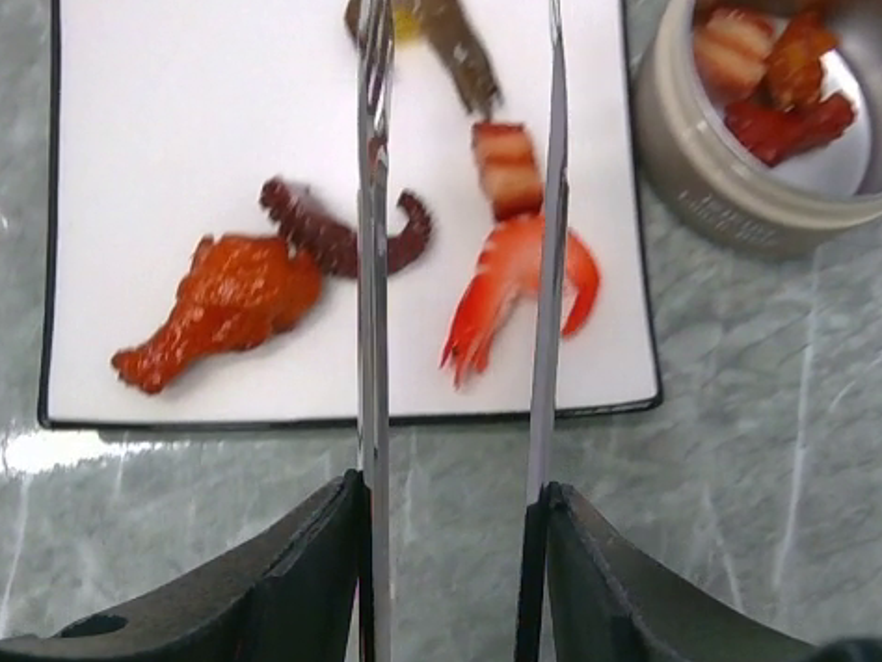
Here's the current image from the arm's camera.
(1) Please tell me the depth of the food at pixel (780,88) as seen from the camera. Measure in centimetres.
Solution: 29.1 centimetres
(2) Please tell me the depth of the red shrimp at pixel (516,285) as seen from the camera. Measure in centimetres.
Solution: 26.6 centimetres
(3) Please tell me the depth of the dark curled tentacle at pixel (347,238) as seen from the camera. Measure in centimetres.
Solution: 25.7 centimetres
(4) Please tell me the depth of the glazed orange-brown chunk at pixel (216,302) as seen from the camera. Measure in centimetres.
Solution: 23.6 centimetres
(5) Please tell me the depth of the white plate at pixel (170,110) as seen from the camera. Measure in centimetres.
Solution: 26.4 centimetres
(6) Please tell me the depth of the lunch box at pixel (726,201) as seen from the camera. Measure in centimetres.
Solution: 26.6 centimetres
